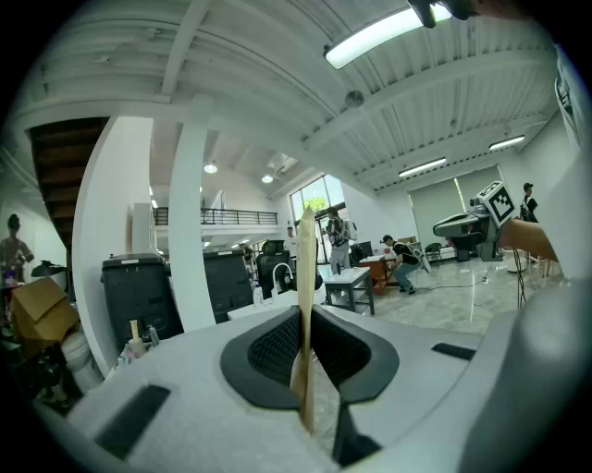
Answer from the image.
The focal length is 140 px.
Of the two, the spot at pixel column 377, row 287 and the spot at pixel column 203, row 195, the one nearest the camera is the spot at pixel column 377, row 287.
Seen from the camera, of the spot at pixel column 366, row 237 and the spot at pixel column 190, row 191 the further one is the spot at pixel column 366, row 237.
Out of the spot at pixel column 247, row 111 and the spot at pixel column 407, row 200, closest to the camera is the spot at pixel column 247, row 111.
